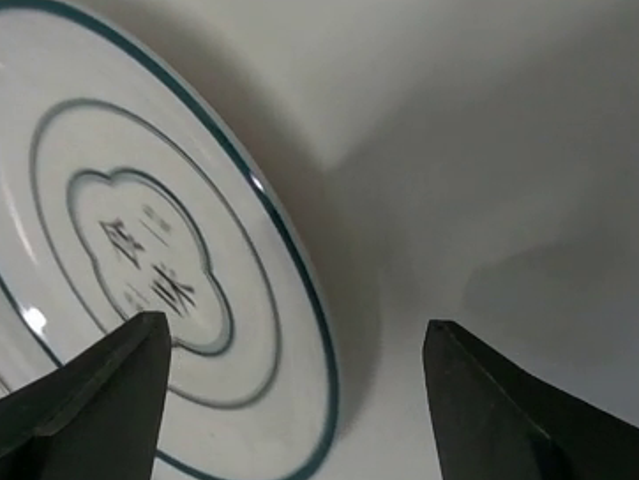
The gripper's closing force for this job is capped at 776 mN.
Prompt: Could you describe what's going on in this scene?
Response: A white dish with a dark green rim, ring lines and East Asian characters in its centre sits on the left, partly cut off by the frame. It rests on a plain pale surface with soft shadows to the right. Two dark gripper fingers reach in from the bottom edge.

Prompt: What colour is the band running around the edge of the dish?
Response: The band is dark green, leaning towards teal.

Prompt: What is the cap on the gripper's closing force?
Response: 776 mN

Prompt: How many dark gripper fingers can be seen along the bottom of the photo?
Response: Two gripper fingers can be seen.

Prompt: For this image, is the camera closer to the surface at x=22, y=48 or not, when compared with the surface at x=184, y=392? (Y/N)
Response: Y.

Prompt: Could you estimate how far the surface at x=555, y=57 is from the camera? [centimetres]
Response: Approximately 12.6 centimeters.

